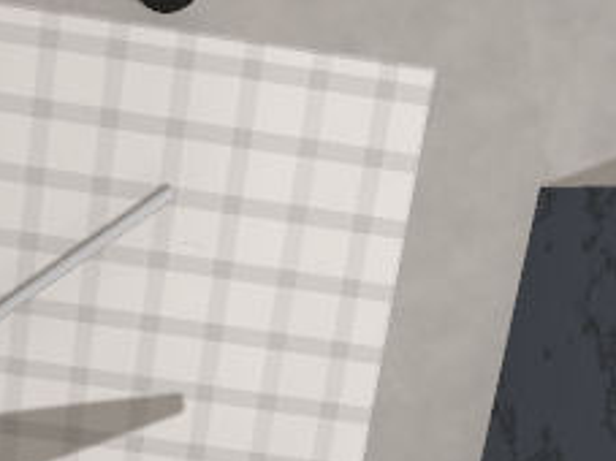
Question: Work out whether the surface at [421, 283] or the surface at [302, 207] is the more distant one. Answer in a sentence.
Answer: In terms of distance to the camera, between the surface at [421, 283] and the surface at [302, 207] the larger belongs to the surface at [421, 283].

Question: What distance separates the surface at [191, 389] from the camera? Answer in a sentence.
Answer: The distance from the camera to the surface at [191, 389] is 219 millimetres.

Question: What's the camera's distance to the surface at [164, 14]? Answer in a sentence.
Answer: The scene depth at the surface at [164, 14] is 787 millimetres.

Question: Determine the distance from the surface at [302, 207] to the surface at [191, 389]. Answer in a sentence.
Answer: The distance from the surface at [302, 207] to the surface at [191, 389] is 77 millimetres.

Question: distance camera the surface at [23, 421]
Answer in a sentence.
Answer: The distance from the camera to the surface at [23, 421] is 212 millimetres.

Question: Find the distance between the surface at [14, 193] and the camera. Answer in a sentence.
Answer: Measured from the camera, the surface at [14, 193] is 207 millimetres away.

